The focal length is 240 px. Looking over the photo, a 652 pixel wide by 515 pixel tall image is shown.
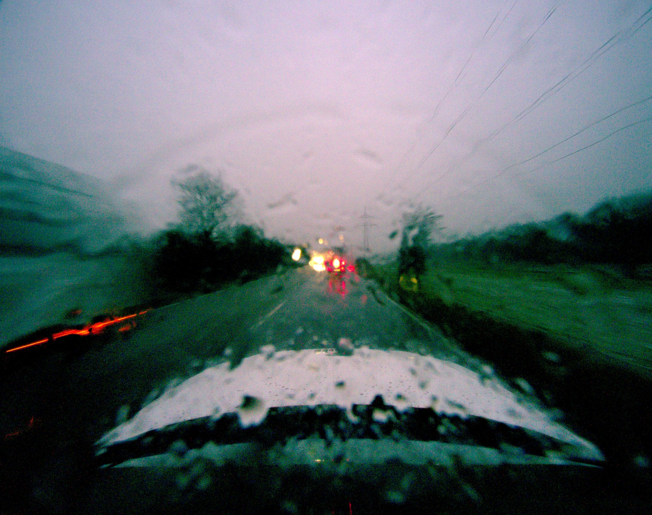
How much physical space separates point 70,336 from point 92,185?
1894 mm

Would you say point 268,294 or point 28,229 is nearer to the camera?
point 28,229

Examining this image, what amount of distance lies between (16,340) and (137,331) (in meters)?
1.47

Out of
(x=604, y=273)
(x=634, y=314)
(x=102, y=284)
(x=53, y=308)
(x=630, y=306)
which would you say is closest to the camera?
(x=53, y=308)

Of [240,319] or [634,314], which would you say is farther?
[634,314]

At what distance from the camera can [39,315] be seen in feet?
8.35

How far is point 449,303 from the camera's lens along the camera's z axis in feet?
24.9

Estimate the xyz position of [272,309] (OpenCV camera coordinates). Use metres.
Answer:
(-1.73, 1.55, 7.21)

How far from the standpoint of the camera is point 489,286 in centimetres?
3580

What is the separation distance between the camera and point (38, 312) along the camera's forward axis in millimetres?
2545

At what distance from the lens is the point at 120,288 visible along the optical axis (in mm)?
3536

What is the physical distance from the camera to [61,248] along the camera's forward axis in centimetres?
278

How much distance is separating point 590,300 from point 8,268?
1377 inches

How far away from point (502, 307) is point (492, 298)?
5.38 metres

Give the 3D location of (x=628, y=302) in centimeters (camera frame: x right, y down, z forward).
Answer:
(2682, 413, 2196)

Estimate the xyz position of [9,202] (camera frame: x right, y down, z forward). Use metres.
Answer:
(-3.12, -0.51, 2.37)

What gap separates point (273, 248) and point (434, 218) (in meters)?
32.1

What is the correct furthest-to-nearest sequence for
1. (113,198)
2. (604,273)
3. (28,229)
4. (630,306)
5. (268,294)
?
(604,273) > (630,306) > (268,294) > (113,198) > (28,229)

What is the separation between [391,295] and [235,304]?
5902 millimetres

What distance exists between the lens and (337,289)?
20.8 m

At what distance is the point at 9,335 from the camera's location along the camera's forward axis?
232 centimetres

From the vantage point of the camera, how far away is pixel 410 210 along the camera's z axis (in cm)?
2033

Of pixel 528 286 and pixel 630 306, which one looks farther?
pixel 528 286
